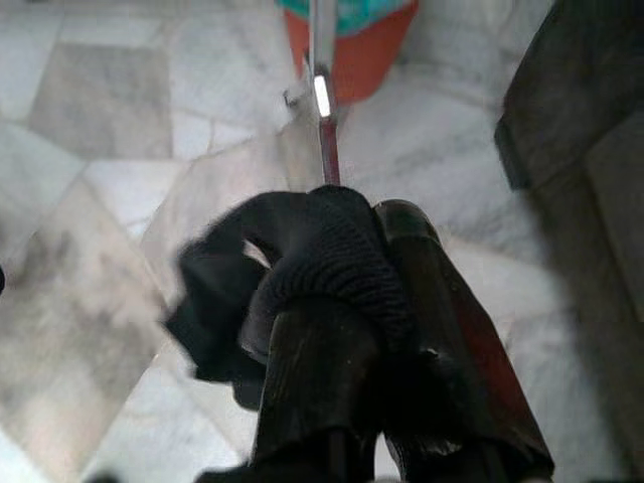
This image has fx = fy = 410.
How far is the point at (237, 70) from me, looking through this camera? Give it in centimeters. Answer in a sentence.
It's 81.5 centimetres away.
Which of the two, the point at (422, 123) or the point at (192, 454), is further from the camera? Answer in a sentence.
The farther one is the point at (422, 123).
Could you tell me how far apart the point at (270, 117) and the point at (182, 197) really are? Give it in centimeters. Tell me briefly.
Just about 22.6 centimetres.
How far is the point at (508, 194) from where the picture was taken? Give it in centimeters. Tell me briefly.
Maybe 77.0 centimetres.
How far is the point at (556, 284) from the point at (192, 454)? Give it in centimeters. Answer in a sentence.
I'd say 67.7 centimetres.
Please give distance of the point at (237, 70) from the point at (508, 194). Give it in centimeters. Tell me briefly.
approx 57.9 centimetres
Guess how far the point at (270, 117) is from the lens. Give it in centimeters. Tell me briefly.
About 78.9 centimetres.
